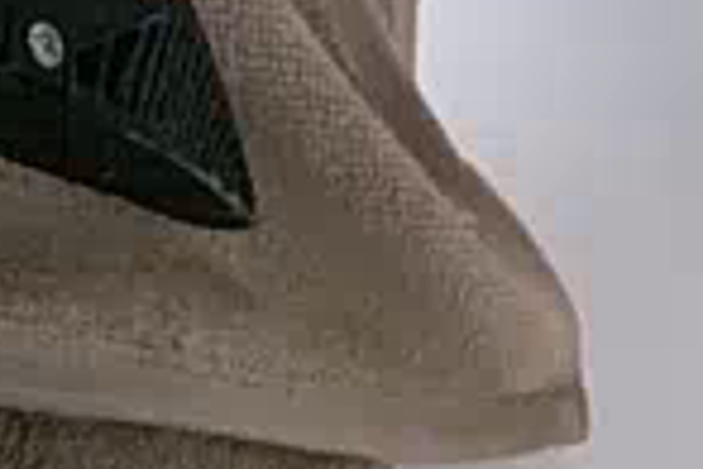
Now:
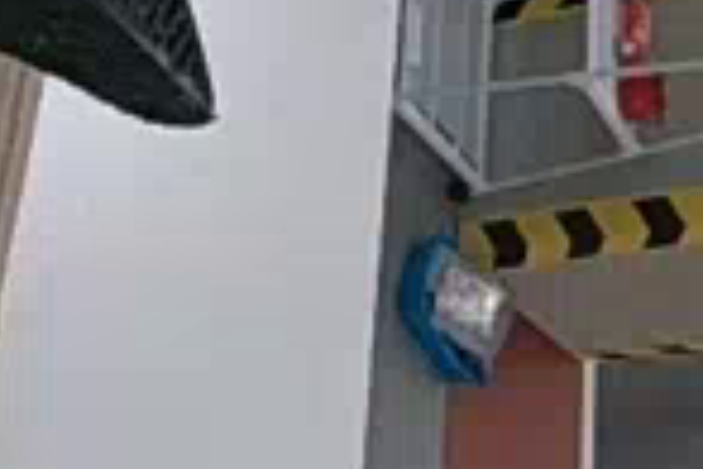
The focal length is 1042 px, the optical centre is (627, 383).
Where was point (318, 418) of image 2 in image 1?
out of view
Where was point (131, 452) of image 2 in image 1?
[589, 42]
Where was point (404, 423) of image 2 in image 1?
out of view
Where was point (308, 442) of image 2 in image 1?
out of view
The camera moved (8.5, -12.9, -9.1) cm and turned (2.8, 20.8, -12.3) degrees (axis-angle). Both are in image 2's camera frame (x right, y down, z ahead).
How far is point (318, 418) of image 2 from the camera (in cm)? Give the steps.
In image 1: out of view, so can't triangulate
Depth ≈ 50.7 cm
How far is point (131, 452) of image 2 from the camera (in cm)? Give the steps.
In image 1: (589, 42)
Lens distortion: small
With the camera's turn undone = (589, 42) rotated by (-2.8, -20.8, 12.3) degrees = (270, 34)
Shift in y = 34 - 452 = -418 px
Pixels from centre = 34 - 383 = -349 px
Depth = (focal length × move down - pixels from centre × move ahead) / shift = (1042 × (-12.9) - (-349) × (-9.1)) / (-418) = (-13441.8 - 3175.9) / (-418) = -16617.7 / (-418) = 39.8 cm
